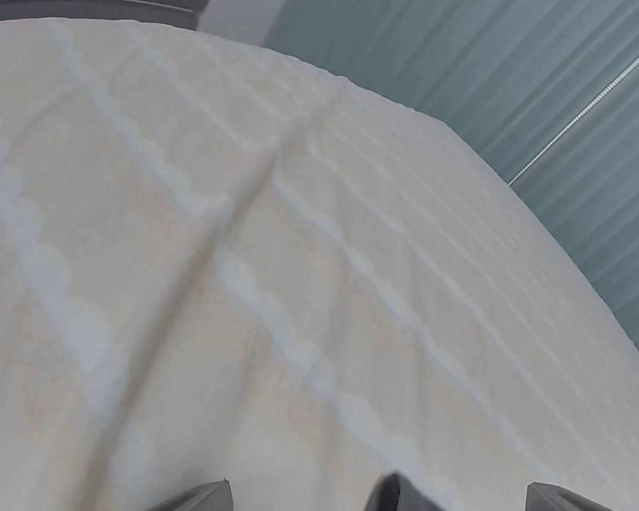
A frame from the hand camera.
How far is pixel (457, 446) from pixel (605, 319)? Answer in m. Round it. Leave out the unit.
=> 0.85
Could you estimate how far pixel (605, 319) is from the camera? Answer in m. Round it. Leave out the unit.
=> 0.64
Q: distance between pixel (377, 86) and pixel (538, 300)? Answer in m. Round it. Leave out the unit.
=> 1.57
